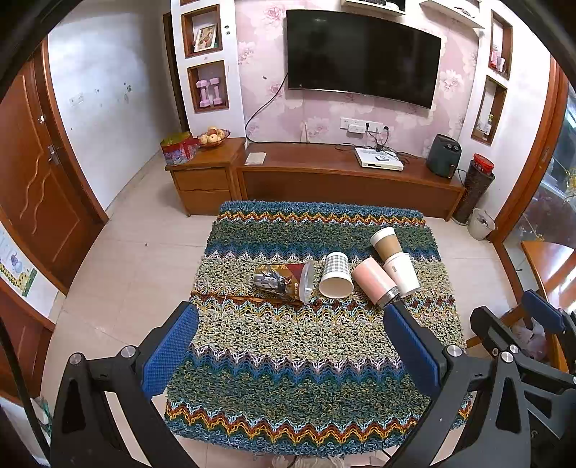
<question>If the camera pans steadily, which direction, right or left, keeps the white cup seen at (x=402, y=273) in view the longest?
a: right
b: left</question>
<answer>a</answer>
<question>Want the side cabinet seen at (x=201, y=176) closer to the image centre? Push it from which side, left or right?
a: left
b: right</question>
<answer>a</answer>
